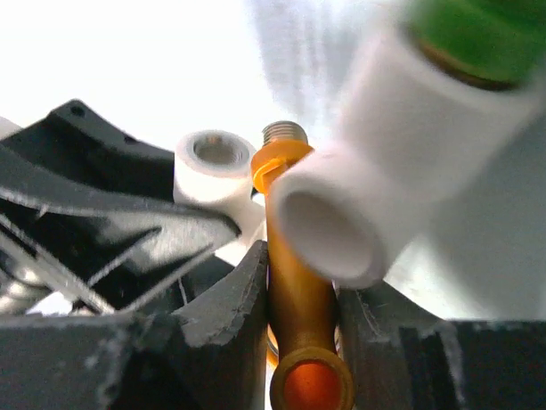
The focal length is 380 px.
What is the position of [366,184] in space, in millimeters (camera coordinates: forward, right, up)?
(83, 21, 4)

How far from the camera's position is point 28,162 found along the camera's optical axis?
18.8 centimetres

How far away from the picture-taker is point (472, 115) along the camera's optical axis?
6.8cm

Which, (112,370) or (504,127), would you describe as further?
(504,127)

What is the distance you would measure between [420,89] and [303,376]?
0.245 feet

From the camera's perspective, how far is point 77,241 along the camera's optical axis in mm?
196

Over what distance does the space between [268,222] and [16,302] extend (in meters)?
0.208

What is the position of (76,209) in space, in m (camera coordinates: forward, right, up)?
(0.177, -0.087, -0.002)

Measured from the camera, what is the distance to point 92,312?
0.672ft

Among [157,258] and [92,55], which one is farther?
[92,55]

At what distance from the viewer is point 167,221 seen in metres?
0.178

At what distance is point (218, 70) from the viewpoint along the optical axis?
40.1 centimetres

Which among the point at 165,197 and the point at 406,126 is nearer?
the point at 406,126

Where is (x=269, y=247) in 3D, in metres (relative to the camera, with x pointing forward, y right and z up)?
(0.127, -0.001, -0.014)

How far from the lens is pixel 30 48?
0.639 m

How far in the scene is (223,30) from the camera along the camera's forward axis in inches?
13.62

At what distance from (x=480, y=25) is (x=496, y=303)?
7.7cm

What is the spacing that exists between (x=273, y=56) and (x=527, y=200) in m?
0.186

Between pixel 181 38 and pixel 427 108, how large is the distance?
422mm

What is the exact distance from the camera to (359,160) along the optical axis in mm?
84

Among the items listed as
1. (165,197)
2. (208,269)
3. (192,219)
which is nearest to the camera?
(192,219)

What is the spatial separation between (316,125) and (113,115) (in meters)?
0.609

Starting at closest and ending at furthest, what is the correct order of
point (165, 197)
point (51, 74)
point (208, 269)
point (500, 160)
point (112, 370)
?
point (112, 370) < point (500, 160) < point (165, 197) < point (208, 269) < point (51, 74)
